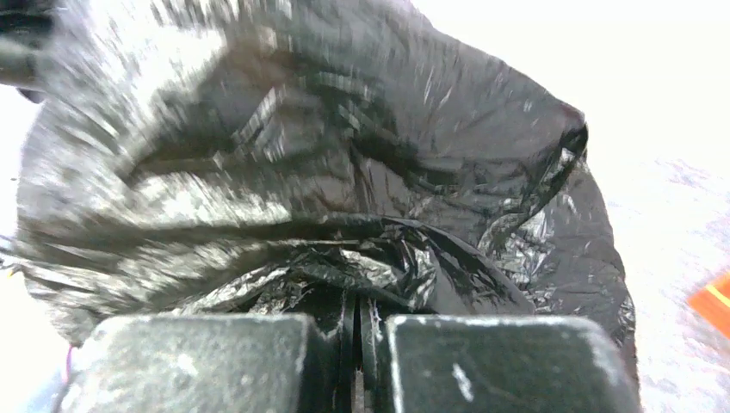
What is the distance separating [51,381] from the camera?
0.573 metres

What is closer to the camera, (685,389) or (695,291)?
(685,389)

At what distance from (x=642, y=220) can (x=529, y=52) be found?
38.9 centimetres

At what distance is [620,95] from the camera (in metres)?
0.636

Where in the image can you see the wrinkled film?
(344,206)

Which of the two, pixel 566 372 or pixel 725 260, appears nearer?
pixel 566 372

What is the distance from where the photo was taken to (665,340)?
1.462 feet

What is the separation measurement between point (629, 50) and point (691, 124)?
0.149 m

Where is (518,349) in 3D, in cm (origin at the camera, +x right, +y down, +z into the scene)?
(1.3, 1.2, 3.2)

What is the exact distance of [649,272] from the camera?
494 millimetres

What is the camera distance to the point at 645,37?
0.555 m

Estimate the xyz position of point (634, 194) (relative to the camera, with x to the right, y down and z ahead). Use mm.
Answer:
(413, -21, 563)

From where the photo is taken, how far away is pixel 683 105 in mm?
565

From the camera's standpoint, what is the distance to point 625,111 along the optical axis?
2.103ft

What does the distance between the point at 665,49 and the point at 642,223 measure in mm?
259

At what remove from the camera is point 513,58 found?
2.540 ft

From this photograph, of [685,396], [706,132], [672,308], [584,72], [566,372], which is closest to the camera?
[566,372]

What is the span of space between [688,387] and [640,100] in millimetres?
439
